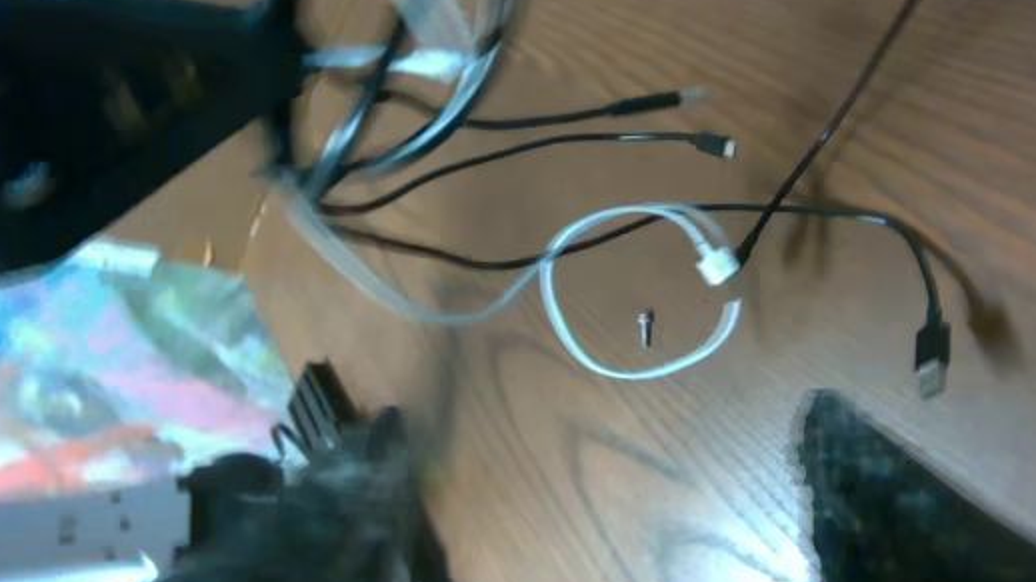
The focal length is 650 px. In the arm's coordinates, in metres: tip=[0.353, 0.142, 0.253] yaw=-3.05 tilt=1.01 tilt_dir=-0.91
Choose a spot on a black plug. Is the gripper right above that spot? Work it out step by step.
Black plug: pixel (935, 335)
Going straight down, the gripper lands at: (988, 478)
Offset right in the picture ≈ -0.011 m
Offset up in the picture ≈ 0.064 m
Picture right, in the arm's axes = (cos(yaw), sin(yaw)) = (cos(-3.05), sin(-3.05)) = (-0.996, -0.091)
Picture up, in the arm's axes = (-sin(yaw), cos(yaw)) = (0.091, -0.996)
Move = offset right × picture right + offset up × picture up = -0.011 × (-0.996, -0.091) + 0.064 × (0.091, -0.996) = (0.017, -0.063) m
New position = tip + move = (0.353, 0.142) + (0.017, -0.063) = (0.370, 0.079) m
Distance to move = √(0.017² + (-0.063)²) = 0.065 m
Lined up (within 0.02 m)? 0.065 ≥ 0.02, so no
